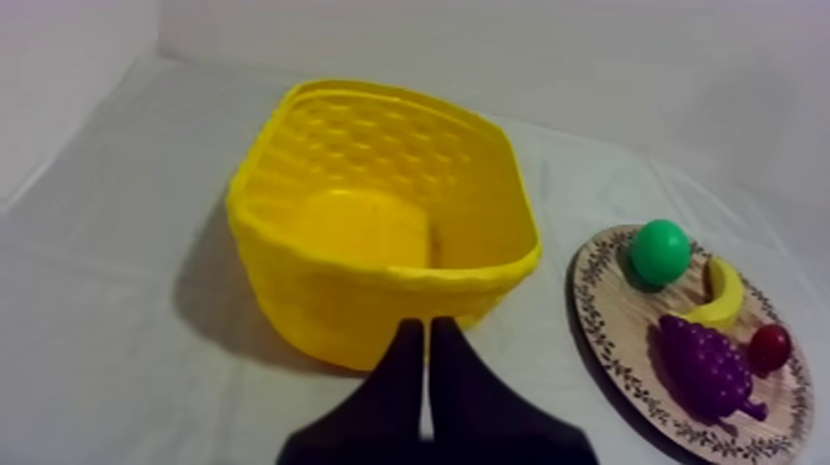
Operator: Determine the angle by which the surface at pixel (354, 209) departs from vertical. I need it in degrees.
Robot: 88 degrees.
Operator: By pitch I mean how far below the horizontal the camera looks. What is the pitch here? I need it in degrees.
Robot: 39 degrees.
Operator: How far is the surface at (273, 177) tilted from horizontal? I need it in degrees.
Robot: 85 degrees.
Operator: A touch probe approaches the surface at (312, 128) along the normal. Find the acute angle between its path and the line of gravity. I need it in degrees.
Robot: 81 degrees.
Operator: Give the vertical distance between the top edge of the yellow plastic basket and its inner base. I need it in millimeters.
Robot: 104 millimeters.
